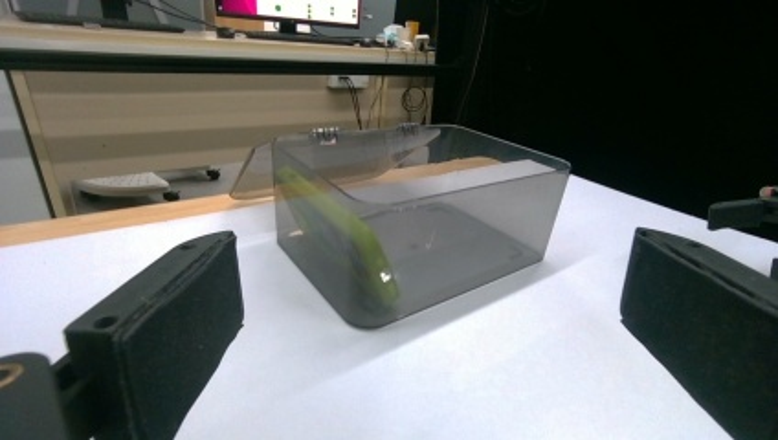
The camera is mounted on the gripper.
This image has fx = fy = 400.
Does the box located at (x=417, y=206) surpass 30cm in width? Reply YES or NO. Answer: NO
